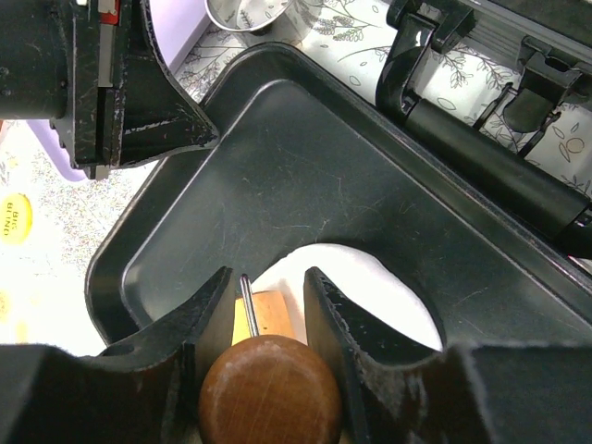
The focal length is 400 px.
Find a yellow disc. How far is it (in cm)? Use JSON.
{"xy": [13, 221], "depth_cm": 38.8}
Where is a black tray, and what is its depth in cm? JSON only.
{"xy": [315, 175], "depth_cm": 24.8}
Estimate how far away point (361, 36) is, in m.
0.243
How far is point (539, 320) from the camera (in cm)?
18.9
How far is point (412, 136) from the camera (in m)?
0.203
